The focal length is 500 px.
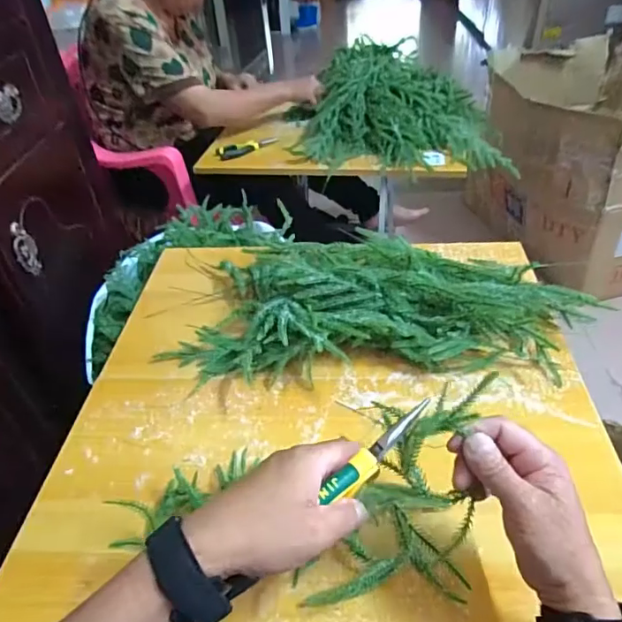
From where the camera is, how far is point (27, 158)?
0.772 meters

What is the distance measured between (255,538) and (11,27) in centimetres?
81.7

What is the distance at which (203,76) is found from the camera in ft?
4.181

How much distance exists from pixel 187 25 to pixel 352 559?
123.1 centimetres

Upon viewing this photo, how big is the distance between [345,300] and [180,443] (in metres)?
0.262

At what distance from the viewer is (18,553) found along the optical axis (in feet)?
1.540

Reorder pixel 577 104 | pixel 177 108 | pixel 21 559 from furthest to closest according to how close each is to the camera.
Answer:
pixel 577 104 > pixel 177 108 > pixel 21 559

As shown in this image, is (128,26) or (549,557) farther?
(128,26)

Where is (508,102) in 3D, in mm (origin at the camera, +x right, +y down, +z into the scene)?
(511, -538, 1298)

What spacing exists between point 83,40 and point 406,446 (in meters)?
1.150

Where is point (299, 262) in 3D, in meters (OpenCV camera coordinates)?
(-0.014, -0.061, 0.640)

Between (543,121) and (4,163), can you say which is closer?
(4,163)

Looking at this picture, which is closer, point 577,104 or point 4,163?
point 4,163

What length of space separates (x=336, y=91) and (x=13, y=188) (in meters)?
0.711

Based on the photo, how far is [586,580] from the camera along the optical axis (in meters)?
0.323

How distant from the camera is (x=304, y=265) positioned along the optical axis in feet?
2.085

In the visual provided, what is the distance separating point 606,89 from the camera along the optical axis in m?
1.675

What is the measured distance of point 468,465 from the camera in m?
0.373

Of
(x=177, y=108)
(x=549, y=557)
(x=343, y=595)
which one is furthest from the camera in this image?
(x=177, y=108)

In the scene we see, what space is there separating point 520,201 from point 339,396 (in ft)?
3.503

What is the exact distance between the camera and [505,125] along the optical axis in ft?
4.313

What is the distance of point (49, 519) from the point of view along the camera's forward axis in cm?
49.3

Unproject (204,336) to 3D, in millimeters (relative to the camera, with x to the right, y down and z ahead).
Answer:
(-138, 33, 652)
